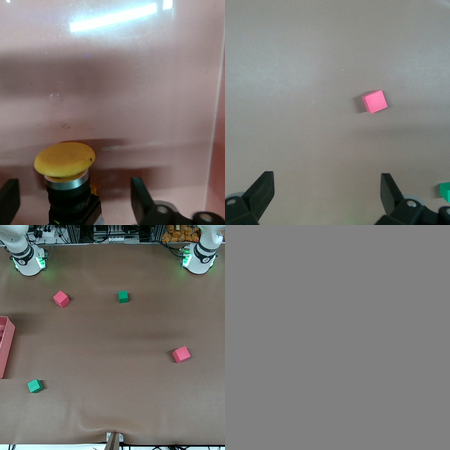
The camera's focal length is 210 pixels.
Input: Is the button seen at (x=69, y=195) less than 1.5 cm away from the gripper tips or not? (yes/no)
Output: No
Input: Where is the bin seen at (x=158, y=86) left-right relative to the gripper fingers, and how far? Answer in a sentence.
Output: To line the gripper up with the bin seen at (x=158, y=86), it needs to move 5.8 cm to the right.
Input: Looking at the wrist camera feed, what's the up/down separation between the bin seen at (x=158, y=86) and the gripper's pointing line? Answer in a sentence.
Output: The gripper's vertical error to the bin seen at (x=158, y=86), expressed in its own frame, is 7.7 cm up.
